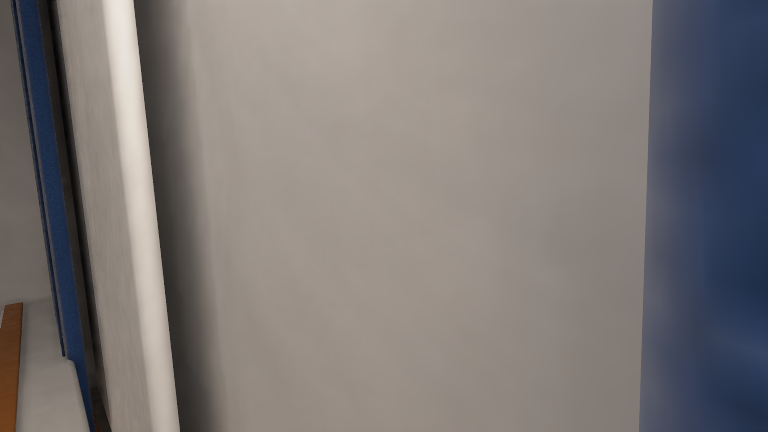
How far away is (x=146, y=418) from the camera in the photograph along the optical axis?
2.014ft

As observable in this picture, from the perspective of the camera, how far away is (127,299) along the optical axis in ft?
2.066

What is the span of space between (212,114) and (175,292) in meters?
0.411

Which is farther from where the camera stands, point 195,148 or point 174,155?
point 174,155

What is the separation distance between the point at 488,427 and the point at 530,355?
5.7cm

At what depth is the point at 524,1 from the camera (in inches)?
7.86

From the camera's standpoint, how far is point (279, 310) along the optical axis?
45.1cm

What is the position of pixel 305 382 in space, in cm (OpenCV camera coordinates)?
(-7.5, 15.8, 42.2)

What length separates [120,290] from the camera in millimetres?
679

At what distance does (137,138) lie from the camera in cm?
54.4

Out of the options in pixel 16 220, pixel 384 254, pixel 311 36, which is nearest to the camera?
pixel 384 254

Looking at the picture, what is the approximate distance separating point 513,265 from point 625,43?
0.352 feet

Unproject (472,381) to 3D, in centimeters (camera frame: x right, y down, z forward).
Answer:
(5.0, 9.4, 25.1)

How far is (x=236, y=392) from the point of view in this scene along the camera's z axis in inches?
23.34

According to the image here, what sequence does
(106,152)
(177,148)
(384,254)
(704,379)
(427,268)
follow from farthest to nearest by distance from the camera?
(177,148), (106,152), (384,254), (427,268), (704,379)

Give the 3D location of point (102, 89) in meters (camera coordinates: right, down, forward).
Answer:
(-0.375, -0.169, 0.592)

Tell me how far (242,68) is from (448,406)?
1.229 feet

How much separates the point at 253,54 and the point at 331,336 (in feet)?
0.910

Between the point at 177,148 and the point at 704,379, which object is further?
the point at 177,148

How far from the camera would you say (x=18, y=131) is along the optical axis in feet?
8.215

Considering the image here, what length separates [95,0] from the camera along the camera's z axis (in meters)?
0.554

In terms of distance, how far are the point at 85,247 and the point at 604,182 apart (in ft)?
8.973

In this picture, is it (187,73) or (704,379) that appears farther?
(187,73)
